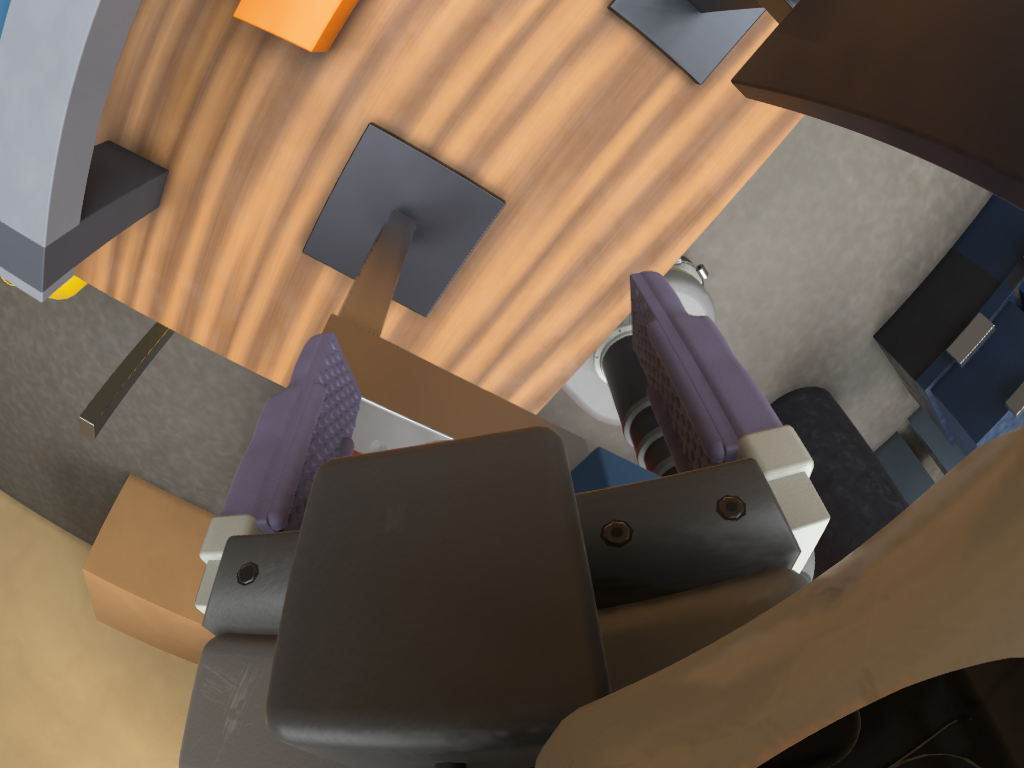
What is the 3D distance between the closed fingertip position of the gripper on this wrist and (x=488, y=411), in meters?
0.153

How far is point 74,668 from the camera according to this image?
1.640 meters

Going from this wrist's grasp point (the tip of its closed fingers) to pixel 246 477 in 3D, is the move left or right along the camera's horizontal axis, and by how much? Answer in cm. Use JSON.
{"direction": "left", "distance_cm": 5.4}

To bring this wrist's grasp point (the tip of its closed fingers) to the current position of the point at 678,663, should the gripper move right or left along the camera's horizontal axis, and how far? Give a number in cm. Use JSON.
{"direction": "right", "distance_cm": 1.8}

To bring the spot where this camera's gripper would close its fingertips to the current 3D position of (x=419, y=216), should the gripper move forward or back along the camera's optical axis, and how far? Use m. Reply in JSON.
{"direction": "forward", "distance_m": 0.315}

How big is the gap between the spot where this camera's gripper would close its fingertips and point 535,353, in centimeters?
44.4

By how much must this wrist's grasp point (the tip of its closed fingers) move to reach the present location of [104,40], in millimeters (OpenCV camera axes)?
(-265, -215, 31)

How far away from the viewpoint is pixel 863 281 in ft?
4.628

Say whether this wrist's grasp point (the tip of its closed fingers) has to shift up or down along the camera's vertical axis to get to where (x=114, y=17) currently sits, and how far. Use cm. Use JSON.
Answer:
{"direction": "up", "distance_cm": 22.8}

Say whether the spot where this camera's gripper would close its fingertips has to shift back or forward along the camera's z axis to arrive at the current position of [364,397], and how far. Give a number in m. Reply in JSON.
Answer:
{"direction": "forward", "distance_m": 0.090}

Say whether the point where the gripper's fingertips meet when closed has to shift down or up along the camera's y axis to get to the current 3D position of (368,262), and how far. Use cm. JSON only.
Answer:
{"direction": "up", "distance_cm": 7.8}

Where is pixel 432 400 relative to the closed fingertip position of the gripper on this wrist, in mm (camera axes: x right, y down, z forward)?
(-37, 25, 123)

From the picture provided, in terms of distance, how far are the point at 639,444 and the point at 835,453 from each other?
3.226ft

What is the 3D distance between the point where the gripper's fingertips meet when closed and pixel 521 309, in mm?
409

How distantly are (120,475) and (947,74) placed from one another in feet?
8.874

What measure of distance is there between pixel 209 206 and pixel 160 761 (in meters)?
3.017

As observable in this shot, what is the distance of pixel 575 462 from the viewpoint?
0.326 m

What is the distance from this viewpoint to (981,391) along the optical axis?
1.080 meters

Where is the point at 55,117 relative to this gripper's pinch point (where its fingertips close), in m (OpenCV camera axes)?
(-0.304, -0.167, 0.038)

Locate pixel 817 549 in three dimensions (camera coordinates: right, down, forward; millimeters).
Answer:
(996, 539, 1324)
